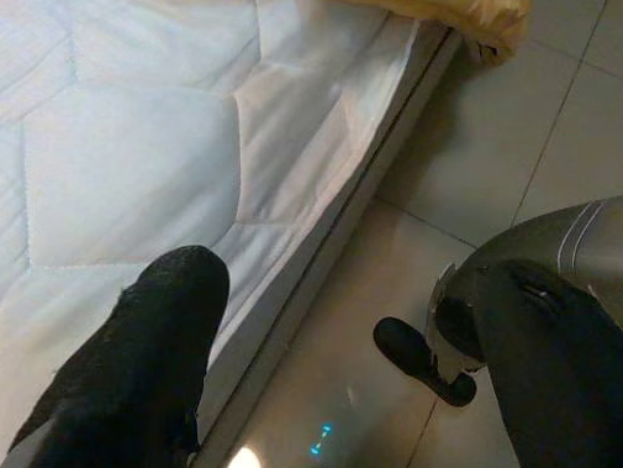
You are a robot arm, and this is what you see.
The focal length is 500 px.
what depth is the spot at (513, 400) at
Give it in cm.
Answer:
Around 8.5 centimeters
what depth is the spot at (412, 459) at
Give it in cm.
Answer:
Around 77.2 centimeters
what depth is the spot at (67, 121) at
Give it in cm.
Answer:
Around 27.2 centimeters
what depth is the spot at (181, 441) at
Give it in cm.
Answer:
Around 7.7 centimeters
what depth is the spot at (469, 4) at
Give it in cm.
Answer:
Around 42.7 centimeters
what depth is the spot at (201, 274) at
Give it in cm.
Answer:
Around 9.2 centimeters
